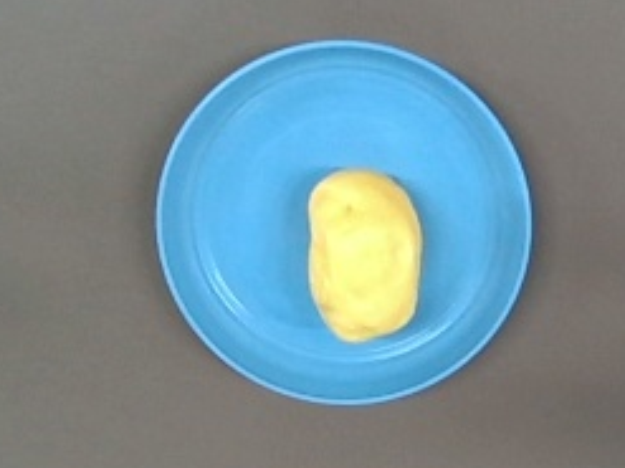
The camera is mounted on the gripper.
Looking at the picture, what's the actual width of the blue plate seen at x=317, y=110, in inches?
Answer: 7.9 inches
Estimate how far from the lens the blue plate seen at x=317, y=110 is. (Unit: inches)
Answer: 20.5 inches
